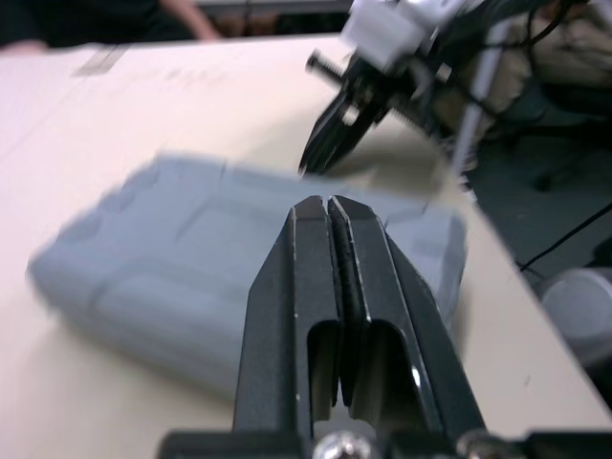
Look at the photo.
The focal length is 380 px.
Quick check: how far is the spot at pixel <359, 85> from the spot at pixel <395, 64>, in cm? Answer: 4cm.
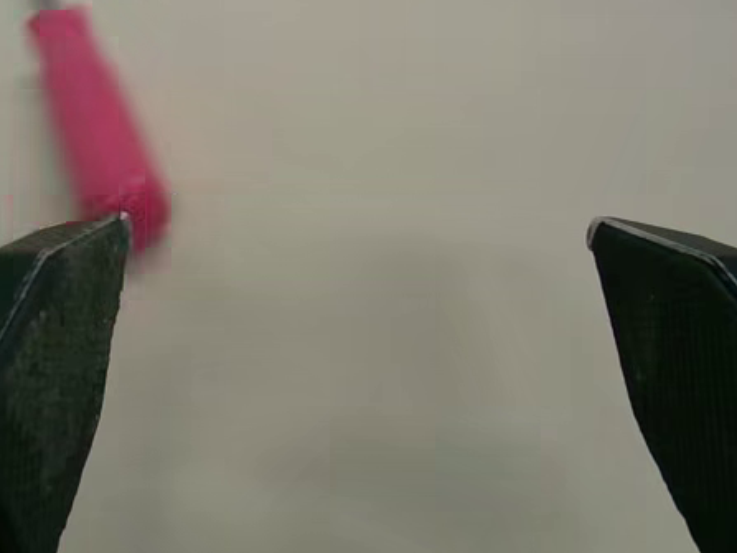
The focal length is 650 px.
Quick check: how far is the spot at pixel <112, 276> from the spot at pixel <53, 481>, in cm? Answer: 3cm.
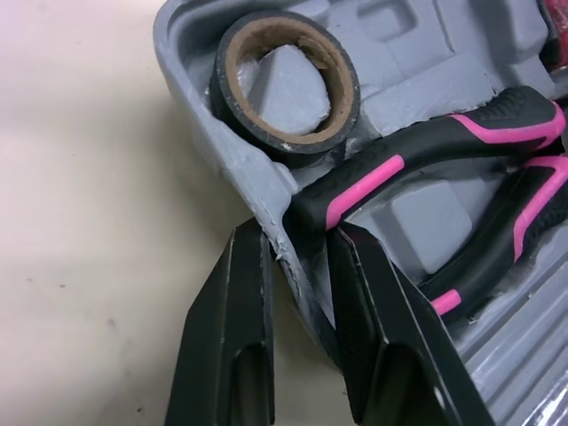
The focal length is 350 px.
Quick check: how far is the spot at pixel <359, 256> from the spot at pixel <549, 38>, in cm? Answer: 13cm.
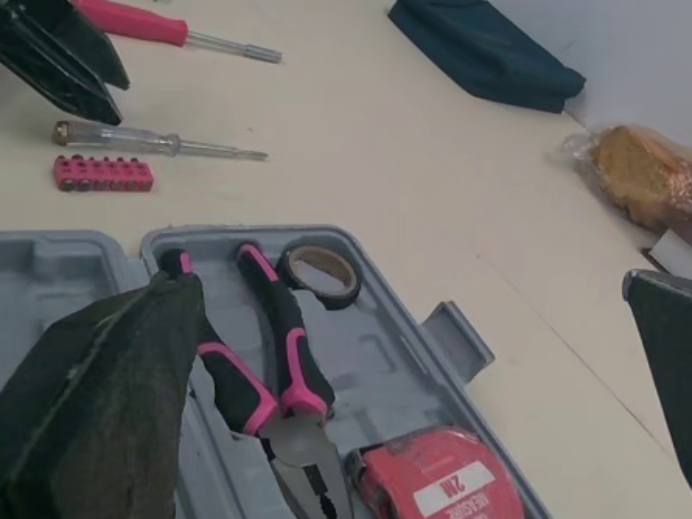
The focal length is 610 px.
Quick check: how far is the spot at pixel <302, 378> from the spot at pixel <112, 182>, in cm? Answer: 15cm.
